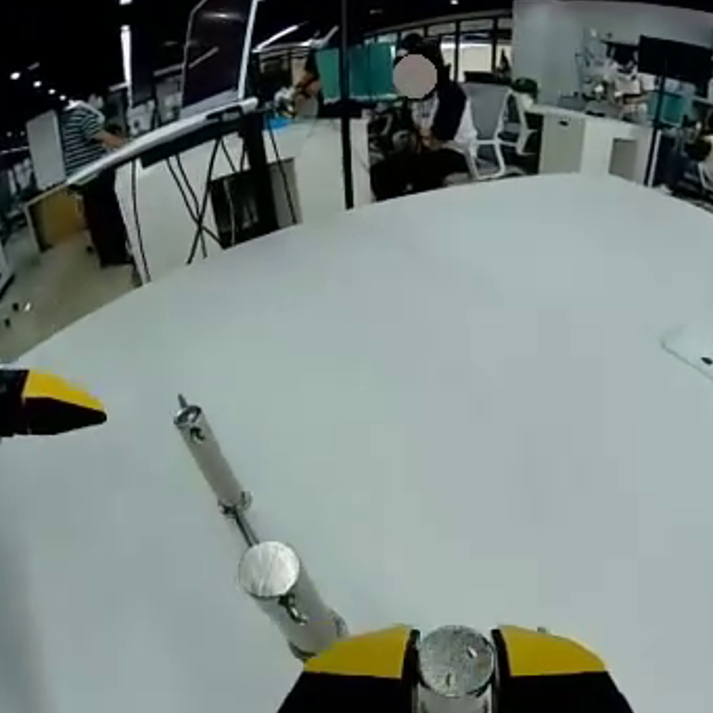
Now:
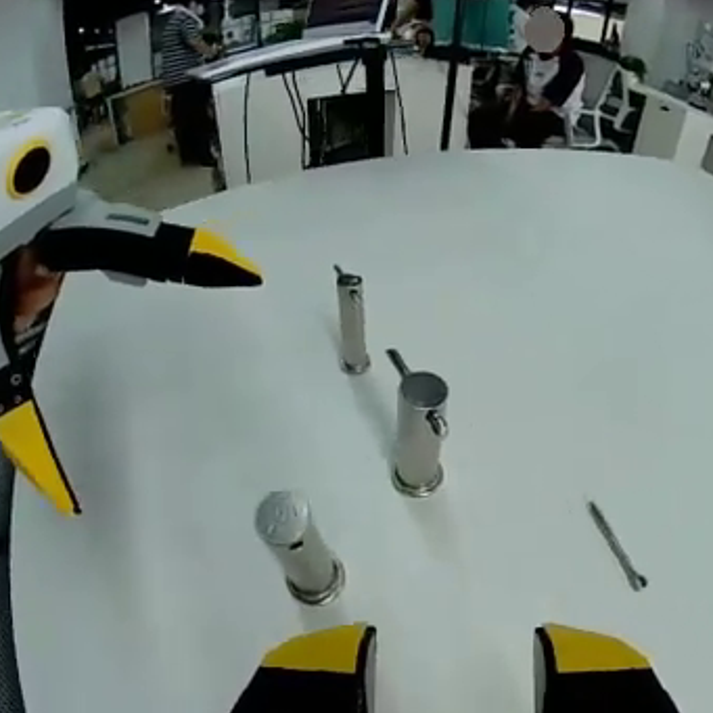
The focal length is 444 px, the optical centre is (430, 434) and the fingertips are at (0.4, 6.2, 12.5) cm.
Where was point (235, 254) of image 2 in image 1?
[72, 391]
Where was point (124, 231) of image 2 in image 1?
out of view
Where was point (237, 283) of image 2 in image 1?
[83, 423]
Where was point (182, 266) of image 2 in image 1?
[24, 416]
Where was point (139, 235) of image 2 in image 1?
out of view
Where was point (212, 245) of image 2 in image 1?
[47, 387]
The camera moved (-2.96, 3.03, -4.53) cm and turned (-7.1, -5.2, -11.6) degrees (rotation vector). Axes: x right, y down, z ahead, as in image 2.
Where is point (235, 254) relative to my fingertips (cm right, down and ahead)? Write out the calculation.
In image 1: (72, 391)
Lens distortion: too large to triangulate
Estimated depth ≈ 21.6 cm
Right of the camera ≈ -10.9 cm
Down from the camera ≈ -10.1 cm
From the fingertips = (right, down, depth) - fingertips = (-10.9, -10.1, 21.6) - (0.4, 6.2, 12.5) = (-11.3, -16.3, 9.1) cm
Between the fingers? no
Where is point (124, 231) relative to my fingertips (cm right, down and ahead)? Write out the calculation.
In image 1: out of view, so can't triangulate
Estimated depth ≈ 17.5 cm
Right of the camera ≈ -16.2 cm
Down from the camera ≈ -10.8 cm
From the fingertips = (right, down, depth) - fingertips = (-16.2, -10.8, 17.5) - (0.4, 6.2, 12.5) = (-16.6, -17.0, 5.0) cm
Between the fingers? no
